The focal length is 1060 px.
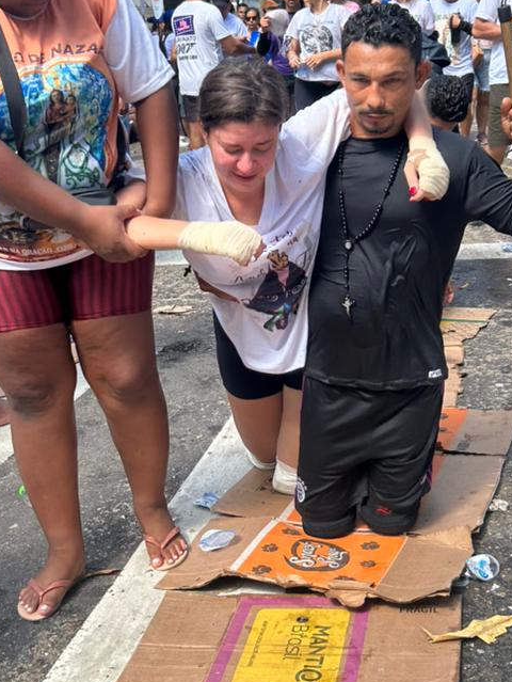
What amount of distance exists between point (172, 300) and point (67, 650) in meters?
3.61

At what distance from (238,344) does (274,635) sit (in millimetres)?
899

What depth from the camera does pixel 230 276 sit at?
2.98 m

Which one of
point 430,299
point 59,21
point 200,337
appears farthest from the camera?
point 200,337

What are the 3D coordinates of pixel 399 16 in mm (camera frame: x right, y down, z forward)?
(386, -872, 2866)

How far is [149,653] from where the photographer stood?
2.67 m

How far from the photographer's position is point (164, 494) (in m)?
3.23

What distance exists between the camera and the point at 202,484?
12.2 ft

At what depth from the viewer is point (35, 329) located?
278 cm

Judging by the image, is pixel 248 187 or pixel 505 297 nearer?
pixel 248 187

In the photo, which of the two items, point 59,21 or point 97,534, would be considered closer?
point 59,21

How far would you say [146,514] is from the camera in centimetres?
315

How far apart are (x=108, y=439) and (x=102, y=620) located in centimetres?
135

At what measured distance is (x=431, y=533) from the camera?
3152 millimetres

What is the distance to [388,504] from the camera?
10.3ft

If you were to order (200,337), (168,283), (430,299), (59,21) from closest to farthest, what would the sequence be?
1. (59,21)
2. (430,299)
3. (200,337)
4. (168,283)

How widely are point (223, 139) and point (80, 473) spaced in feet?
5.33

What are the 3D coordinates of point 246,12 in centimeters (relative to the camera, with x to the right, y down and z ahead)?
(-15, -531, 1722)

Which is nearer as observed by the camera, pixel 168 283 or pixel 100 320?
pixel 100 320

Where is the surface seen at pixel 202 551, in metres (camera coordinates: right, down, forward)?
(-0.16, 0.63, 3.18)

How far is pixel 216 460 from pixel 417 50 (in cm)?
172

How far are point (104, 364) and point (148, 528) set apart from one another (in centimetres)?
58

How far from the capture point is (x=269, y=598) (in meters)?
2.90
